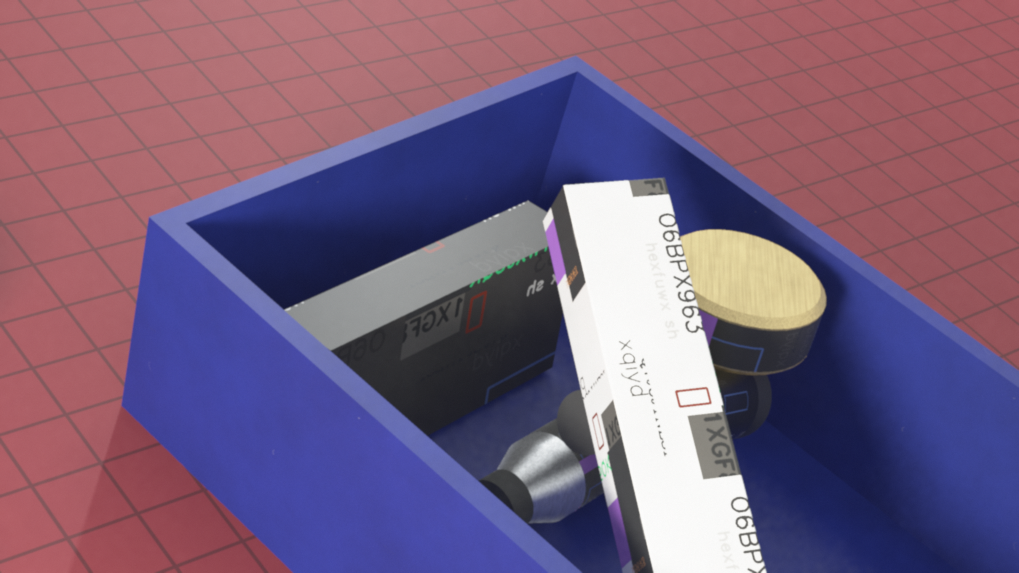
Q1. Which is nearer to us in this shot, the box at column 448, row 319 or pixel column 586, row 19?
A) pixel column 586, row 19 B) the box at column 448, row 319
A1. B)

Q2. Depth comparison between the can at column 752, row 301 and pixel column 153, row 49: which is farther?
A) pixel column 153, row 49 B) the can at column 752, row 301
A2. A)

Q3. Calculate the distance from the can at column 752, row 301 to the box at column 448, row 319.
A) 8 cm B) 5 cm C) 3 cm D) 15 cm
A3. D)

